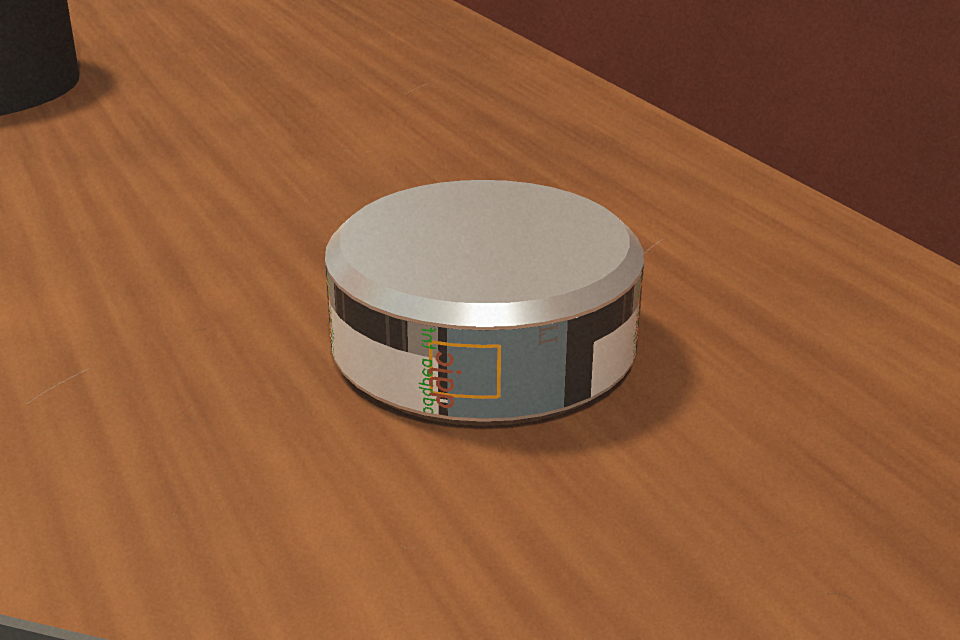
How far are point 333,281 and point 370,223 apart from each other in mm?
26

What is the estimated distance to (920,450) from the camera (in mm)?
290

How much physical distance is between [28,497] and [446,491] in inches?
3.79

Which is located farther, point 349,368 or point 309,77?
point 309,77

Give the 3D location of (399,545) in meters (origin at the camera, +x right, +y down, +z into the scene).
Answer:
(-0.018, 0.049, 0.258)

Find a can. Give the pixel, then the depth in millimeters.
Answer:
[484, 301], 283 millimeters

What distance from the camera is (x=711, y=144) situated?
47.4cm

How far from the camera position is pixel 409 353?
0.289 meters

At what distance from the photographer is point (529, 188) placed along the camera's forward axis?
0.343m

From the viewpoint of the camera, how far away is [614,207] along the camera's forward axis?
1.373 feet

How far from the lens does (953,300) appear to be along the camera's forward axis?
35.8cm

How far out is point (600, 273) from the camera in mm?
296

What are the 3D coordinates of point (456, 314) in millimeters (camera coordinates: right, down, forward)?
(-6, -1, 281)

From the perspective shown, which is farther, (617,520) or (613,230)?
(613,230)

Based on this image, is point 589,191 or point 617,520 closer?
point 617,520

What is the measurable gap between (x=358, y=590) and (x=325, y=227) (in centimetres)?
18.2

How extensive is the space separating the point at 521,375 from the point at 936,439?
105 mm

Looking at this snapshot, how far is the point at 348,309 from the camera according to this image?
0.977ft
